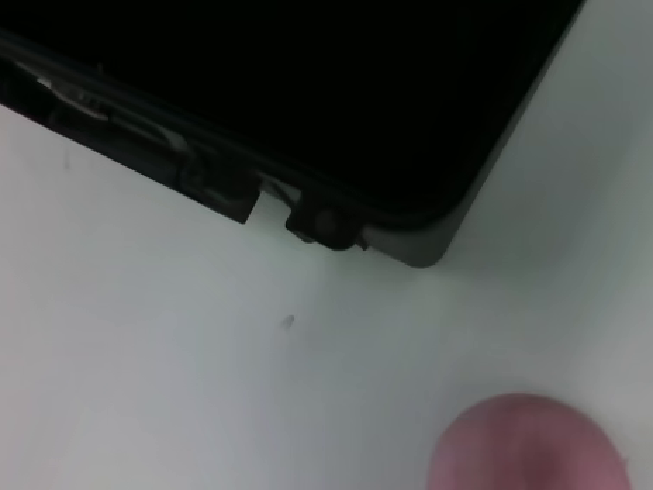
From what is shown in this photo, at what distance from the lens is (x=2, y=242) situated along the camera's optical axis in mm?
347

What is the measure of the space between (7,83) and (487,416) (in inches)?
7.95

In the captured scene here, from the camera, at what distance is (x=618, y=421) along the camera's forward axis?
0.317 m

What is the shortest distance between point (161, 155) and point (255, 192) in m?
0.044

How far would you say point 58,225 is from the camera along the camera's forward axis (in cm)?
34.6

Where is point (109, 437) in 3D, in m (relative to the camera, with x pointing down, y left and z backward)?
(0.073, 0.082, -0.329)

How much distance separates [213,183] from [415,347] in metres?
0.105

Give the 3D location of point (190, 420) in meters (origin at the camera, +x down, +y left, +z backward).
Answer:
(0.066, 0.051, -0.327)

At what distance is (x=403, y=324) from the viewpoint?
32.6 centimetres

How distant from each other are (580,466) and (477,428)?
1.35 inches

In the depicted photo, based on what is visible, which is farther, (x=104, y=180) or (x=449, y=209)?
(x=104, y=180)

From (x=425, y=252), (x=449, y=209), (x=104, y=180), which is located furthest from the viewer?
(x=104, y=180)

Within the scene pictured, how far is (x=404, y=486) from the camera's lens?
12.57 inches

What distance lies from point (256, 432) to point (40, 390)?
0.283ft

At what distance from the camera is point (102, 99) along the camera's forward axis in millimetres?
254

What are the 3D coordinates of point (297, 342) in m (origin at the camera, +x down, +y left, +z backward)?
(0.036, 0.011, -0.328)

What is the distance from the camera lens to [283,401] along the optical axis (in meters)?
0.326

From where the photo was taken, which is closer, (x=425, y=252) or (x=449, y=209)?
(x=449, y=209)

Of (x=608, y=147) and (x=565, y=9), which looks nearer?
(x=565, y=9)

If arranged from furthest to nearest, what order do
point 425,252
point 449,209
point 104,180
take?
point 104,180, point 425,252, point 449,209

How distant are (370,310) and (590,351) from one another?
3.04 inches

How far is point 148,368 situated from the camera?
33.2 centimetres

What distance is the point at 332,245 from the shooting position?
0.241m
